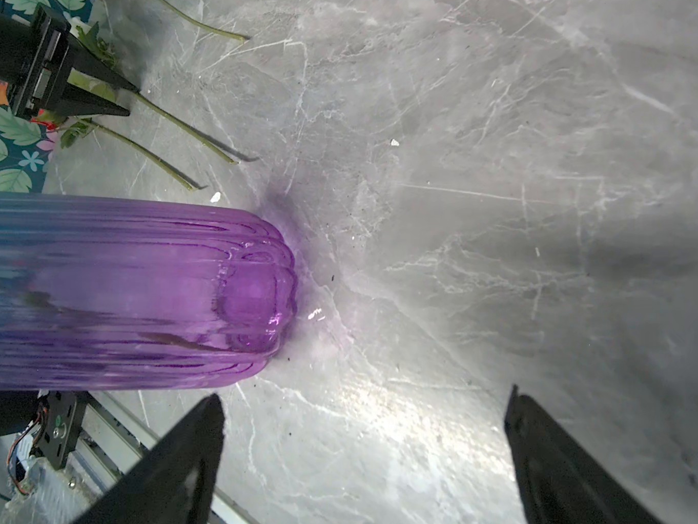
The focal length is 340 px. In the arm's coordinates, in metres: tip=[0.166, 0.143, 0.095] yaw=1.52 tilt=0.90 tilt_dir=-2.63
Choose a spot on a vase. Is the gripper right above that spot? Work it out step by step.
Vase: at (7, 289)
Where the gripper would land: (459, 375)
Error right in the image ≈ -0.147 m
Error up in the image ≈ 0.034 m
Image right, in the arm's axes = (cos(yaw), sin(yaw)) = (cos(1.52), sin(1.52)) = (0.051, 0.999)
Image up, in the arm's axes = (-sin(yaw), cos(yaw)) = (-0.999, 0.051)
Move = error right × image right + error up × image up = -0.147 × (0.051, 0.999) + 0.034 × (-0.999, 0.051) = (-0.041, -0.145) m
Goal = tip + move = (0.166, 0.143) + (-0.041, -0.145) = (0.125, -0.002) m
Length of the move = √((-0.041)² + (-0.145)²) = 0.151 m
Lined up (within 0.02 m)? 0.151 ≥ 0.02, so no
